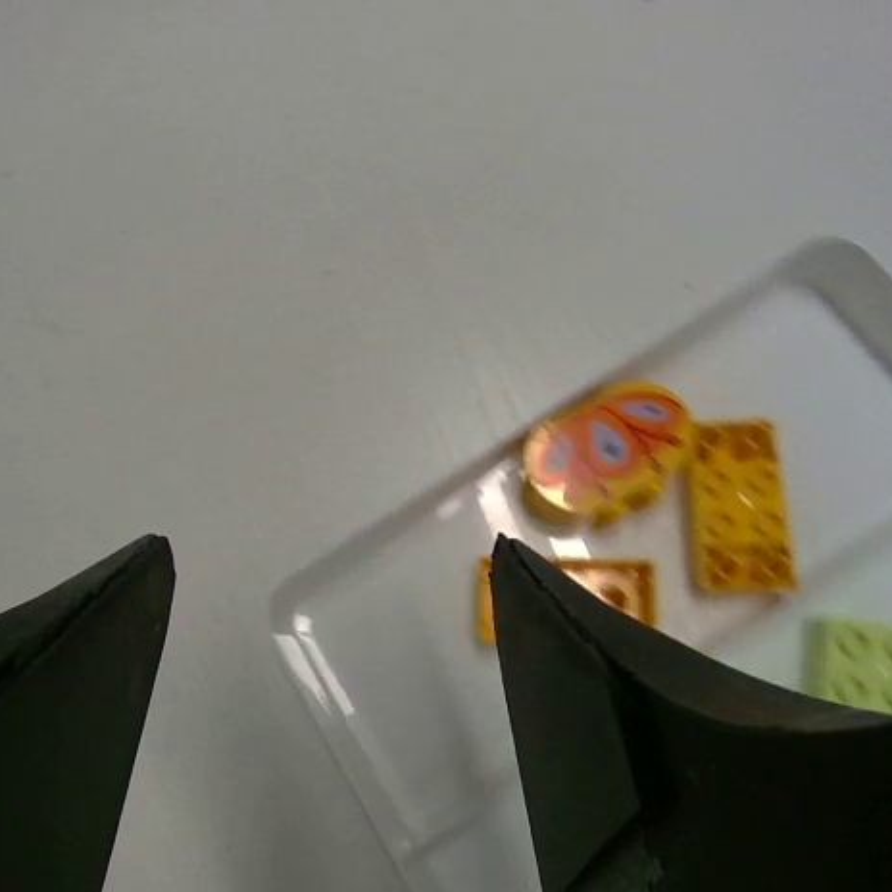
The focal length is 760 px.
> Is the square green lego at (871, 668) to the right or left of the gripper in the image?
(A) right
(B) left
A
> Is the robot hand farther left than the tray at (819, 346)?
(A) Yes
(B) No
A
> moving the gripper 9.2 inches forward: do the fingertips end up past the tray at (819, 346)?
(A) No
(B) Yes
B
